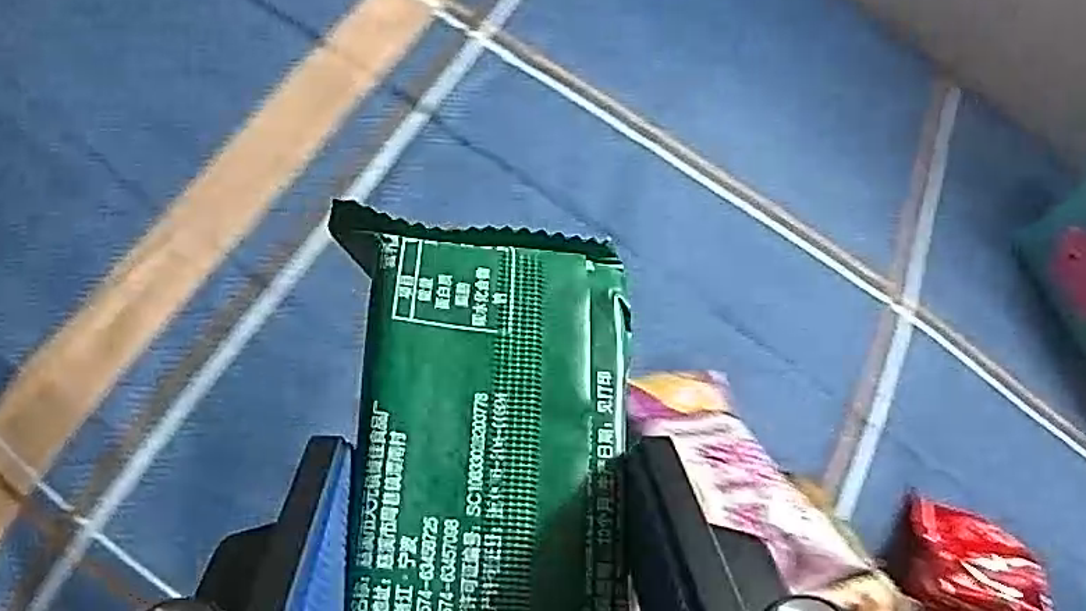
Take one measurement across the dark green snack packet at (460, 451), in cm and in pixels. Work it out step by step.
Real size ≈ 3.8 cm
Edges: (357, 456), (623, 445)
Size in the image = √((623 - 357)² + (456 - 445)²) = 266 px
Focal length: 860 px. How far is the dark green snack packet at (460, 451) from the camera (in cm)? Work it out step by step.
Distance from the camera = focal length · real size / size in the image = 860 · 3.8 / 266 = 12.3 cm
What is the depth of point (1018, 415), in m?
0.311
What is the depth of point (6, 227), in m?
0.244
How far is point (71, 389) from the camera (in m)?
0.229
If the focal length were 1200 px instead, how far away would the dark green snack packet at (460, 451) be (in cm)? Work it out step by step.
Distance from the camera = focal length · real size / size in the image = 1200 · 3.8 / 266 = 17.1 cm
